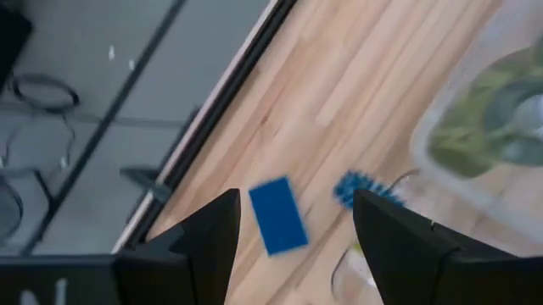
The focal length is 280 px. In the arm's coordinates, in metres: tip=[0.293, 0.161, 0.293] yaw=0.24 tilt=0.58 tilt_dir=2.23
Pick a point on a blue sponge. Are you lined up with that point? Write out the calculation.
Blue sponge: pixel (283, 234)
Where the gripper would land: (335, 203)
Error right in the picture ≈ -0.075 m
Error up in the picture ≈ -0.045 m
Picture right, in the arm's axes = (cos(yaw), sin(yaw)) = (cos(0.24), sin(0.24)) = (0.971, 0.238)
Picture up, in the arm's axes = (-sin(yaw), cos(yaw)) = (-0.238, 0.971)
Move = error right · picture right + error up · picture up = -0.075 · (0.971, 0.238) + (-0.045) · (-0.238, 0.971) = (-0.062, -0.062) m
New position = tip + move = (0.293, 0.161) + (-0.062, -0.062) = (0.231, 0.099) m
Length of the move = √((-0.062)² + (-0.062)²) = 0.088 m
Lined up (within 0.02 m)? 0.088 ≥ 0.02, so no
